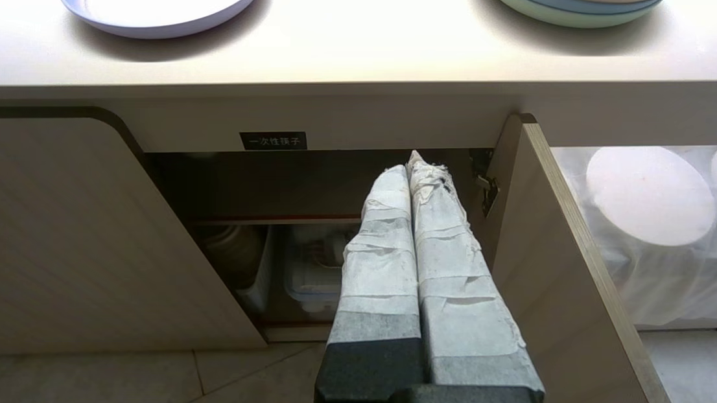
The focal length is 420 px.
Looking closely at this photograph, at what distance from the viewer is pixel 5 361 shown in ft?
3.661

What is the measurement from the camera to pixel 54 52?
1.235ft

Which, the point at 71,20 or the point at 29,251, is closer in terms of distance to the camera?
the point at 71,20

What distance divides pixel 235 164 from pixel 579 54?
642 mm

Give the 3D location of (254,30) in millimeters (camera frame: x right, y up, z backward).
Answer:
(-98, 161, -398)

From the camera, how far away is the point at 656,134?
436 mm

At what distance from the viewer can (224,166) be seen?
0.834 metres

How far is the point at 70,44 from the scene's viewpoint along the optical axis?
1.254 feet

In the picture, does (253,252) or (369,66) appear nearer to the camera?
(369,66)

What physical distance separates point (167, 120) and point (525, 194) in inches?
13.76

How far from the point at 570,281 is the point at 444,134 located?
18.7cm

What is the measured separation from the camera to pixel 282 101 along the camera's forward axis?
38.7cm

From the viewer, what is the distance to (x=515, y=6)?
1.318ft

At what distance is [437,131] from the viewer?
43.0 cm

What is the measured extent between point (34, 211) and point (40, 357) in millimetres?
837

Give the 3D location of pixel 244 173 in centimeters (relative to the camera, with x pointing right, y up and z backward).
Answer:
(-22.2, 5.3, -82.8)

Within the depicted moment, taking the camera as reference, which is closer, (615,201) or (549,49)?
(549,49)

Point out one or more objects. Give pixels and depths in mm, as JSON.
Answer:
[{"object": "black label", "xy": [273, 141], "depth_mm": 441}]
